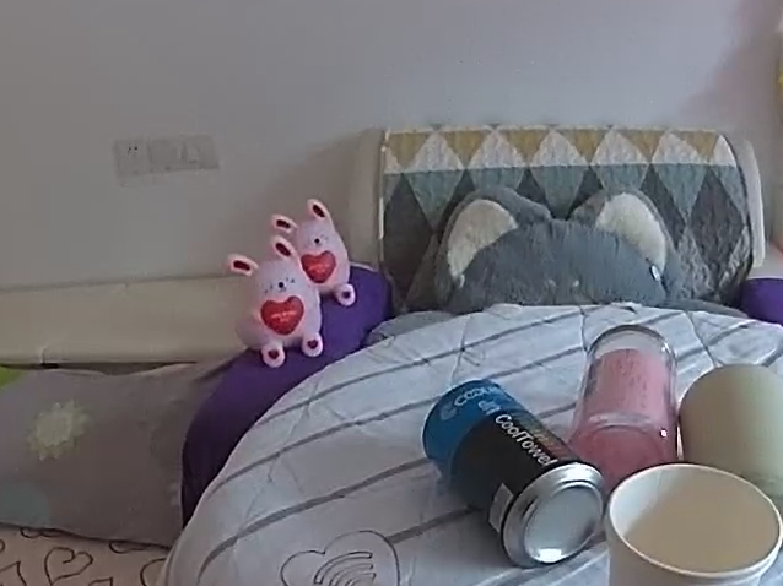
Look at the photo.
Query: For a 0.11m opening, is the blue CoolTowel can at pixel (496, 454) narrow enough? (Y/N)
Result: Y
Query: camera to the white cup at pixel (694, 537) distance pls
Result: 0.284m
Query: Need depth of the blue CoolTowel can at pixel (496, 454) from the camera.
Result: 0.396m
